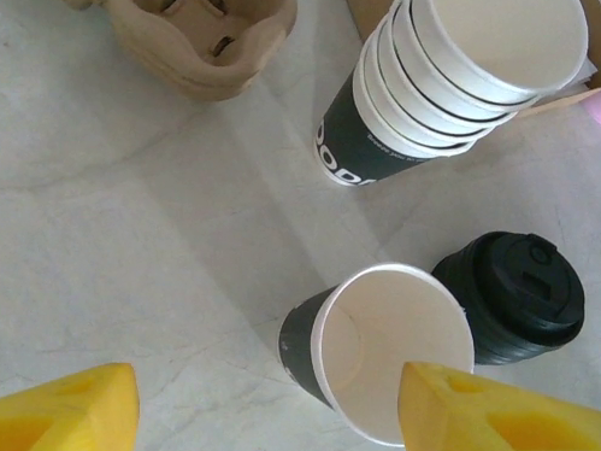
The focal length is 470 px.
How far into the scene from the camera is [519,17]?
231 millimetres

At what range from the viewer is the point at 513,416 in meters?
0.073

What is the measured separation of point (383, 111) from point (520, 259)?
0.154 metres

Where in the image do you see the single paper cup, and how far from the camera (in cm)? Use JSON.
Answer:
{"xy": [393, 347], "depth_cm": 31.5}

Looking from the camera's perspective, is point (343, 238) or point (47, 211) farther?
point (343, 238)

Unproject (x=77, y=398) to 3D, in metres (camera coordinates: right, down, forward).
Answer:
(-0.036, 0.028, 0.074)

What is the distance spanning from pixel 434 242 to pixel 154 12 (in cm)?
27.4

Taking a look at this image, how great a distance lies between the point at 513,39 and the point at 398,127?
6.9 centimetres

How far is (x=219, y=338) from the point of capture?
32.0 cm

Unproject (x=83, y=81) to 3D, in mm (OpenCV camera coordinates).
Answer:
(-155, -103, 323)

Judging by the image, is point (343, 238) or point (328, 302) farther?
point (343, 238)

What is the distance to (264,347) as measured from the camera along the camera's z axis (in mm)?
329

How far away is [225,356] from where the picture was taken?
31.8cm

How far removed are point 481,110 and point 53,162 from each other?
0.866 ft

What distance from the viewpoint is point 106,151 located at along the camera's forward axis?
1.046 feet

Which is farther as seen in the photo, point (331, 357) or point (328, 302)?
point (331, 357)

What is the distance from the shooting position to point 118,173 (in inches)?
12.55

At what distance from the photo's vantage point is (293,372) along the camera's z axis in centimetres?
30.1
